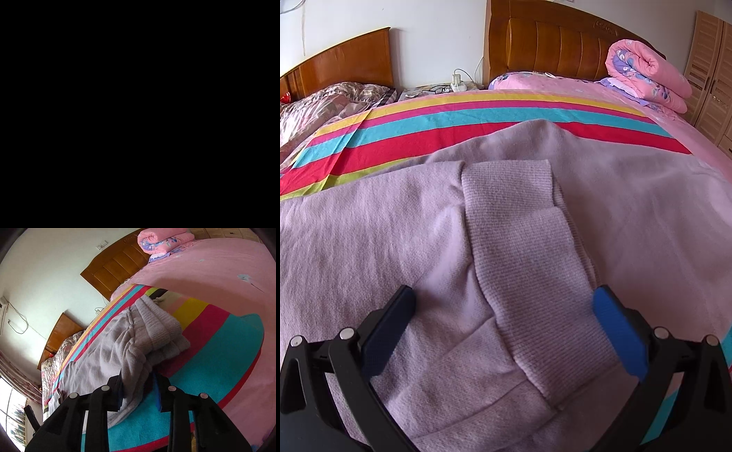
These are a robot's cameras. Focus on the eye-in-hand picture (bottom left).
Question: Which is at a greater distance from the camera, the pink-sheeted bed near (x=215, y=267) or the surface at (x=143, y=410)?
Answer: the pink-sheeted bed near (x=215, y=267)

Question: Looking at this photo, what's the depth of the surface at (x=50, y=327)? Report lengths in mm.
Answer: around 1349 mm

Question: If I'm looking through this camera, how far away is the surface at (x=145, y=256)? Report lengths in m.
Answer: around 1.15 m

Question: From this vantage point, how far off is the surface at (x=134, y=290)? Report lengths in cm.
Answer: around 40 cm

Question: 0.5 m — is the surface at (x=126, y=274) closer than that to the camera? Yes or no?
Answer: no

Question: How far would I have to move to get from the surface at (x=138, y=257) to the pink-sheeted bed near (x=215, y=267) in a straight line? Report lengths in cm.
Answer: around 125 cm

